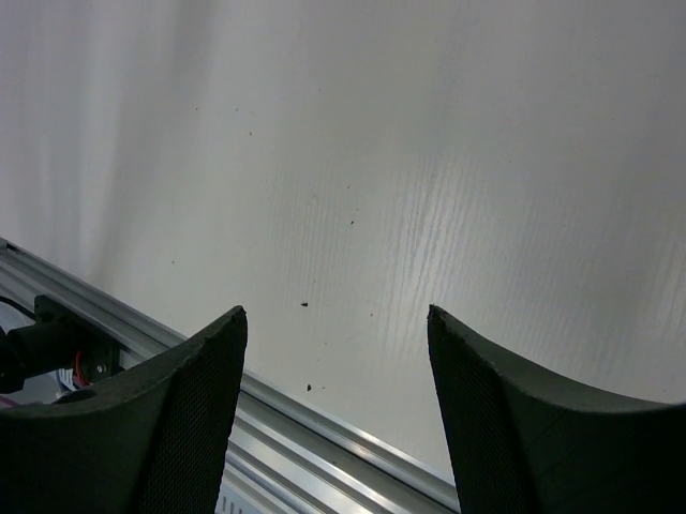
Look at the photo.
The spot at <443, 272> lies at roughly 0.27m from the camera.
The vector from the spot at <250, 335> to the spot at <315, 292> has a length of 0.09m.
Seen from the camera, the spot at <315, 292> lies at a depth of 0.33m.
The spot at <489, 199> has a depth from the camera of 0.25m.
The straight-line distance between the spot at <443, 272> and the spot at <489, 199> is 0.05m.
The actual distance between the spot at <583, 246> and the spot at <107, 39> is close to 0.49m.
